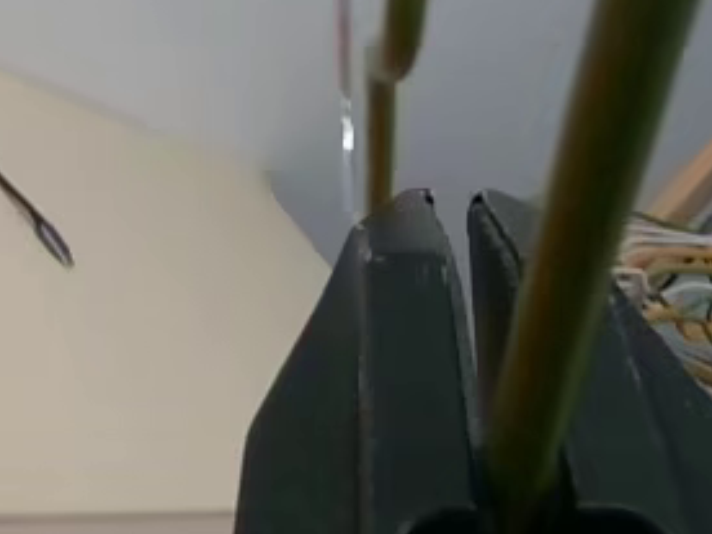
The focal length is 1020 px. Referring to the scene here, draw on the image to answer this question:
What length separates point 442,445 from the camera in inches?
2.56

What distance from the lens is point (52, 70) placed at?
0.656 meters

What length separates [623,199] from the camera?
60mm

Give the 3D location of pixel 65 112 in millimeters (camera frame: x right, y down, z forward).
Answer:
(-198, -106, 686)

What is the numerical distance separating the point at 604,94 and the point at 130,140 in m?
0.706

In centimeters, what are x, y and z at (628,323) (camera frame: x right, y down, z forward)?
(2.0, 0.4, 7.7)

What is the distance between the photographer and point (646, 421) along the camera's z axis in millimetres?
67

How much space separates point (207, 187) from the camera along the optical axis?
0.809m

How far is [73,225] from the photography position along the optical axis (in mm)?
597

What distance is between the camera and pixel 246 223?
2.725 ft

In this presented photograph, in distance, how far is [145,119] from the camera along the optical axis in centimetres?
73.2

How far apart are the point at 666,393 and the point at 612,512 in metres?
0.012

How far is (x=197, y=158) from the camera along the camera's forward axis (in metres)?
0.787

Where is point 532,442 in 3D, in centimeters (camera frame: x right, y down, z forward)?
(1.1, 1.1, 6.5)
